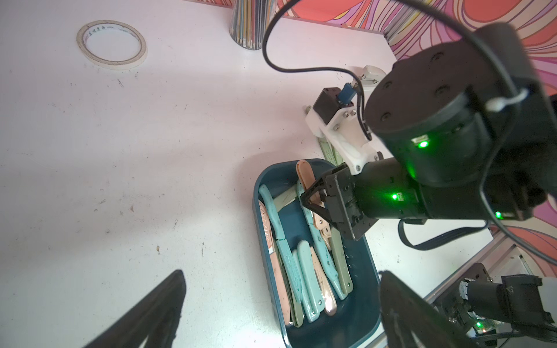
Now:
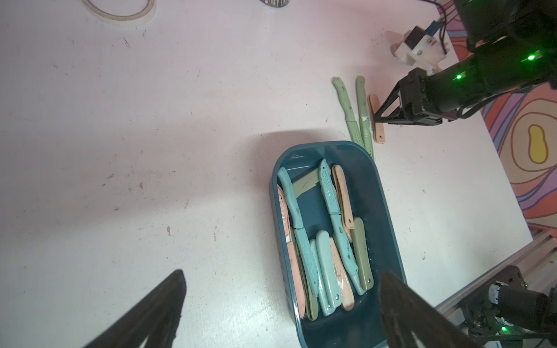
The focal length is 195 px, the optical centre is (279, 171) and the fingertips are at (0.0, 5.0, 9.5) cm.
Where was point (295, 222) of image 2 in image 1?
[277, 234]
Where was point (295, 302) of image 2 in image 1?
[280, 309]
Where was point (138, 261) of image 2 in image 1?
[128, 281]
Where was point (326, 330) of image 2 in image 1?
[312, 336]
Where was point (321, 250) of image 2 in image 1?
[302, 259]
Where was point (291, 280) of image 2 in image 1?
[276, 288]
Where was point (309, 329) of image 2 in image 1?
[295, 336]
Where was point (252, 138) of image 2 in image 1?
[235, 161]
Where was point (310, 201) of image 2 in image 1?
[290, 215]
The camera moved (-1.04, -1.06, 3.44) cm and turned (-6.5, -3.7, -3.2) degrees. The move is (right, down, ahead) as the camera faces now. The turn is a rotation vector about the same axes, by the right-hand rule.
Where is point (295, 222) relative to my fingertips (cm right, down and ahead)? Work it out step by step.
In image 1: (277, 234)
Lens distortion: small, but non-square pixels can throw off triangulation
Depth by eye ≈ 27.2 cm
Right of the camera ≈ 2.3 cm
Down from the camera ≈ 6.8 cm
Offset = (right, down, depth) − fingertips = (2.3, 6.8, 27.2) − (0.0, 5.0, 9.5) = (2.3, 1.8, 17.7) cm
If I closed now, would that point be between the fingertips? no
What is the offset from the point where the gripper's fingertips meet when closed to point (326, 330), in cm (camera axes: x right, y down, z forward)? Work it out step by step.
In image 1: (312, 336)
Lens distortion: small
With the camera's turn undone = (312, 336) rotated by (6.5, 3.7, 3.2) degrees = (314, 304)
Shift in y = 304 − 330 = -26 px
Pixels from centre = 304 − 171 = 133 px
Depth = (focal length × move down − pixels from centre × move ahead) / shift = (195 × (-1.06) − 133 × 3.44) / (-26) = (-206.7 − 457.52) / (-26) = -664.22 / (-26) = 25.5 cm
Right of the camera ≈ 6.2 cm
Down from the camera ≈ 19.6 cm
Offset = (right, down, depth) − fingertips = (6.2, 19.6, 25.5) − (0.0, 5.0, 9.5) = (6.2, 14.6, 16.0) cm
If I closed now, would that point be between the fingertips? no
